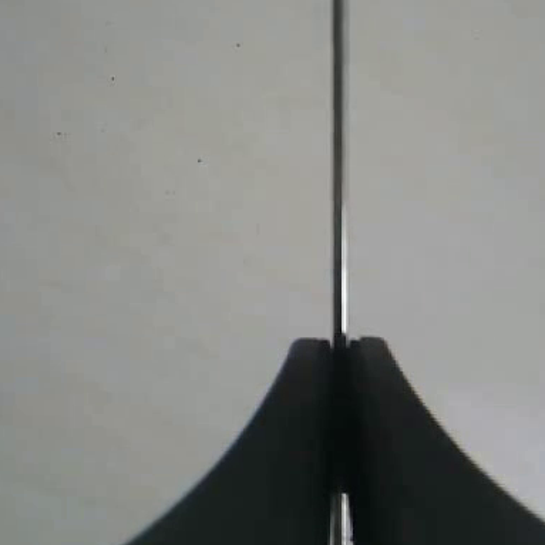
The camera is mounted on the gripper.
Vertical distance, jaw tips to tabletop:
6 inches
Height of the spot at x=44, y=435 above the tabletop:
0 inches
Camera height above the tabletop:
10 inches
